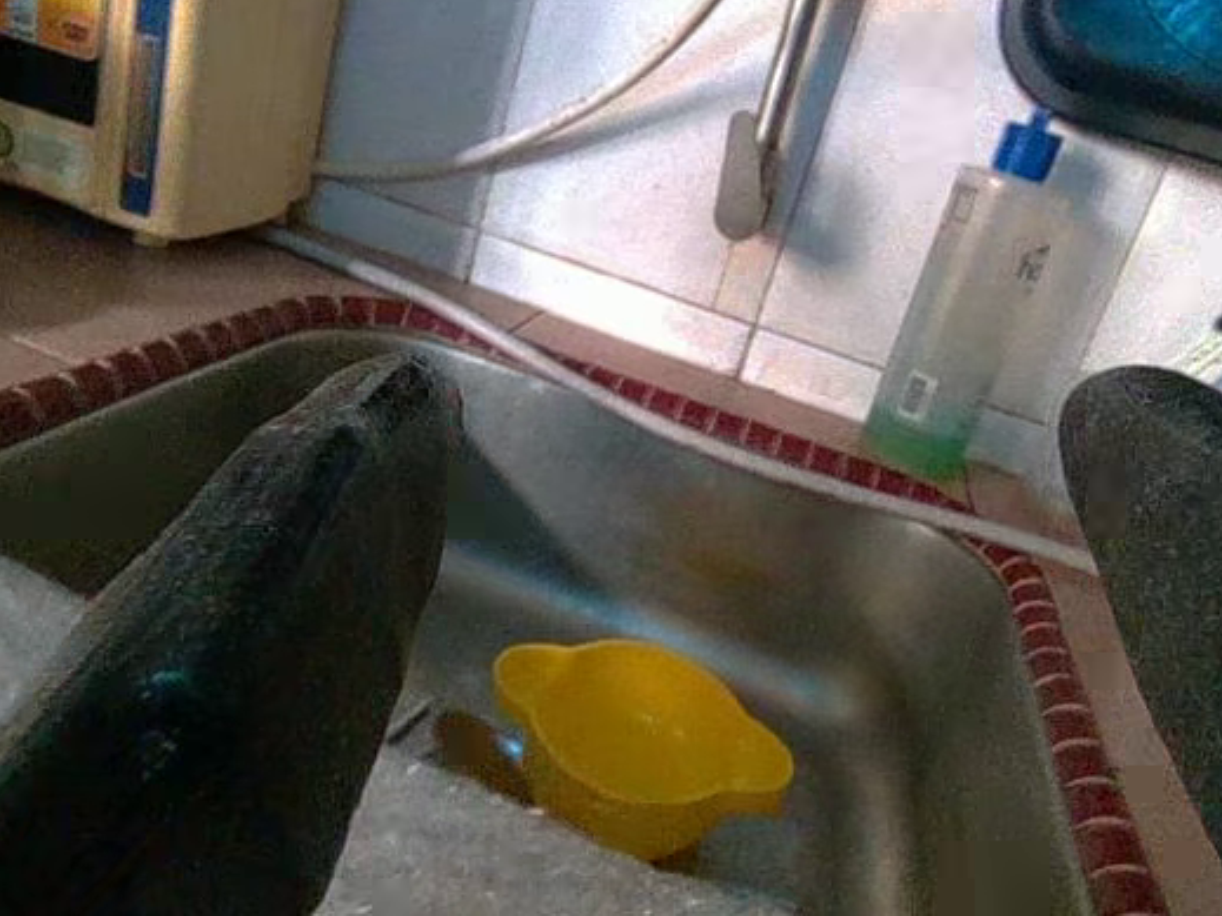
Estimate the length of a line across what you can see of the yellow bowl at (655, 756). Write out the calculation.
True span ≈ 13.8 cm
Opposite edges: (498, 658), (750, 815)
Span in pixels = √((750 - 498)² + (815 - 658)²) = 297 px
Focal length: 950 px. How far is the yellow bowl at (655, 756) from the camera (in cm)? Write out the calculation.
Depth = focal length × true span / span in pixels = 950 × 13.8 / 297 = 44.1 cm
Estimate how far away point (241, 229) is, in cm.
57.8
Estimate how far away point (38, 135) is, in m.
0.472
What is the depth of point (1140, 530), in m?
0.088
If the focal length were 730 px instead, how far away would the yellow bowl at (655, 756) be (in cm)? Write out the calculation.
Depth = focal length × true span / span in pixels = 730 × 13.8 / 297 = 33.9 cm
